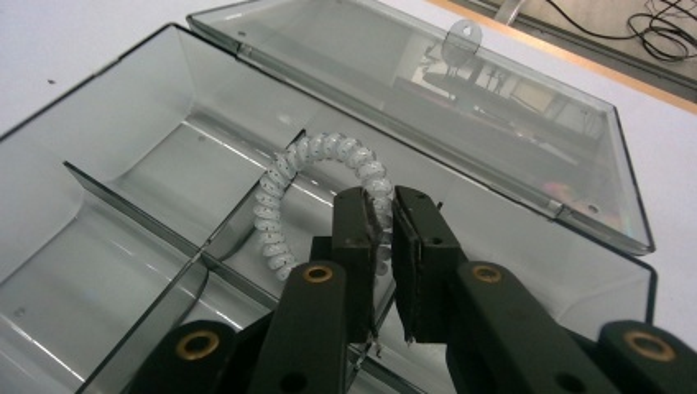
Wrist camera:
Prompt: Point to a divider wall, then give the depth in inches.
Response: column 130, row 210, 4.7 in

